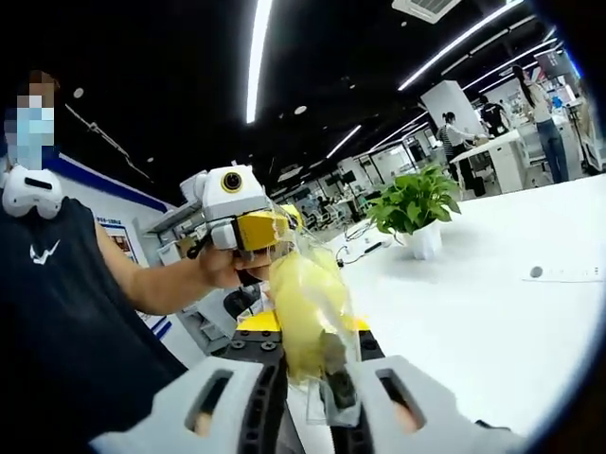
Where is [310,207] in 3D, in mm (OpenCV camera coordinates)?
(170, -478, 5834)

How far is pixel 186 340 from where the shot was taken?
1802 millimetres

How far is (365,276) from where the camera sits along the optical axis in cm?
80.6

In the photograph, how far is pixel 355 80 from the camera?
2750mm

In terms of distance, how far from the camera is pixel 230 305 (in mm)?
1383

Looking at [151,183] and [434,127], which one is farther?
[434,127]

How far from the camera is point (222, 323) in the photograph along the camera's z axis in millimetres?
1147

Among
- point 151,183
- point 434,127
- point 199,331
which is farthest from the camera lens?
point 434,127

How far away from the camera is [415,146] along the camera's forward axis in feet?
15.356

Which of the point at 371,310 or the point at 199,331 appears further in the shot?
the point at 199,331

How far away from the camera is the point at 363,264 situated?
95.0 cm

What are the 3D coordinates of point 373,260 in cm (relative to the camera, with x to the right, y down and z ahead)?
(33.8, 18.0, 92.5)

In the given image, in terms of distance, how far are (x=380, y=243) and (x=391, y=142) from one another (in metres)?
5.202

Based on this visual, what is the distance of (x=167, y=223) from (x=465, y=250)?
281.8 cm

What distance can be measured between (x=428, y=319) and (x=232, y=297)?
4.670ft

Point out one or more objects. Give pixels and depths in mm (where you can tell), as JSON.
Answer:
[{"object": "yellow block", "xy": [308, 312]}, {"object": "table", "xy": [473, 312]}, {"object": "green plant", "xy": [414, 203], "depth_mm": 569}, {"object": "clear plastic bag", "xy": [317, 284]}]

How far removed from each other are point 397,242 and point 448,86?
5.055 metres

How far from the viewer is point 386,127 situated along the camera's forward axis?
5.047 meters
